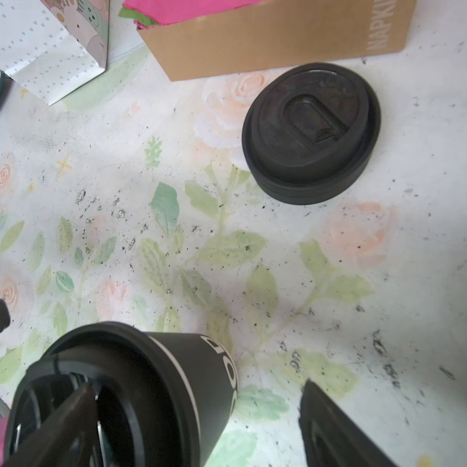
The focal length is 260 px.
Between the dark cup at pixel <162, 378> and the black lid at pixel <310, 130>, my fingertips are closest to the dark cup.
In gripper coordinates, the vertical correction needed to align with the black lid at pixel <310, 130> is 7.3 cm up.
